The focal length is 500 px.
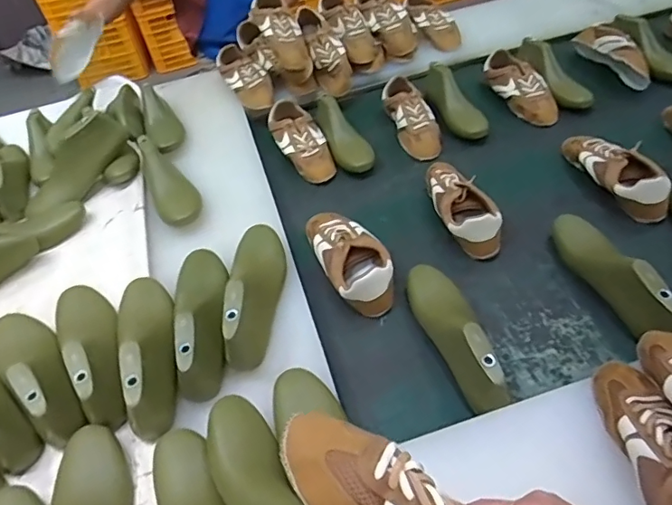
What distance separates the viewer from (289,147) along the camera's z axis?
1.047m

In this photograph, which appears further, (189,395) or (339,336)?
(339,336)

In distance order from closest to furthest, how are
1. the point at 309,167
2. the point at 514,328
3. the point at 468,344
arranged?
the point at 468,344 < the point at 514,328 < the point at 309,167

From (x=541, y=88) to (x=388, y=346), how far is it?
28.93 inches

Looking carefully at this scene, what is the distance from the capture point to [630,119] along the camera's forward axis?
3.578ft

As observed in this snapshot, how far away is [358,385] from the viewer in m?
0.713

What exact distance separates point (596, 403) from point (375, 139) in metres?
0.691

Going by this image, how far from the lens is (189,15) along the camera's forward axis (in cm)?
150.9

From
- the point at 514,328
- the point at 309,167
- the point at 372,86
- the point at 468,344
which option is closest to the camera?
the point at 468,344

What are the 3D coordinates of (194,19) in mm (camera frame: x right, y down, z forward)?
(-435, -714, 1502)

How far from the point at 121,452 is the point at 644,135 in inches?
44.72

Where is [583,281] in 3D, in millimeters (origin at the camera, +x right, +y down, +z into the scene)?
(381, 43, 782)

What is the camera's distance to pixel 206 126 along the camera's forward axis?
113.2 cm

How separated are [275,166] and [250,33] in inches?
15.09

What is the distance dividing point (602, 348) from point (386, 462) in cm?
49.1

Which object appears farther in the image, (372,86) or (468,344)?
(372,86)

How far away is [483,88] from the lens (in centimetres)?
120.7

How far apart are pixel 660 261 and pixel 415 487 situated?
0.719 meters

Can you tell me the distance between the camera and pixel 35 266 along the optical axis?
898 mm

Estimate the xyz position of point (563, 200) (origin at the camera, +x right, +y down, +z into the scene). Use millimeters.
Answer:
(431, -99, 951)

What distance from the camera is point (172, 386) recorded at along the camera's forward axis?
676 millimetres

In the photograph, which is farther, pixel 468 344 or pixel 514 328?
pixel 514 328

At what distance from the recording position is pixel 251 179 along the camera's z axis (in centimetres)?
98.4
